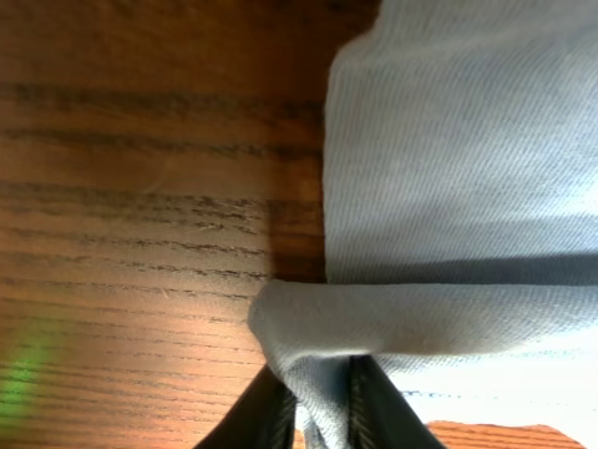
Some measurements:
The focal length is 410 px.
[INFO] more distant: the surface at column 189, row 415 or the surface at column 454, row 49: the surface at column 189, row 415
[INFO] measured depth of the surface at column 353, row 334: 0.07 meters
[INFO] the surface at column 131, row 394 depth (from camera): 0.11 meters
